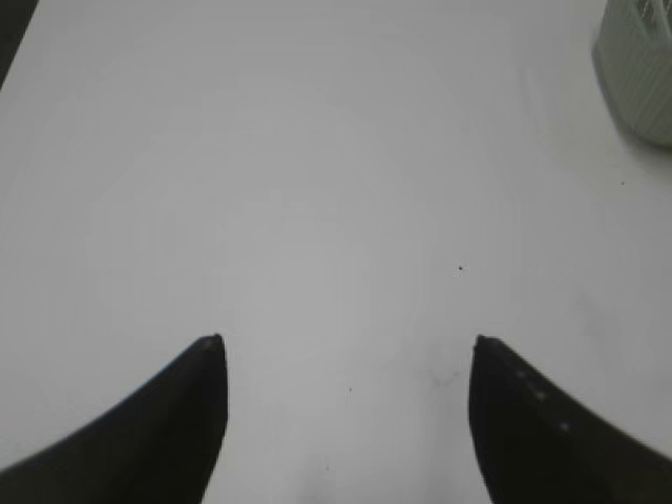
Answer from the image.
- displacement to the basket at column 642, row 75, fingertip origin, gripper axes
[1] right by 8.3 inches, down by 2.0 inches and forward by 11.2 inches
[2] left by 8.3 inches, up by 2.0 inches and forward by 11.2 inches
[3] right by 8.3 inches, up by 2.0 inches and forward by 11.2 inches
[4] left by 8.3 inches, down by 2.0 inches and forward by 11.2 inches
- [3] right by 8.3 inches, up by 2.0 inches and forward by 11.2 inches
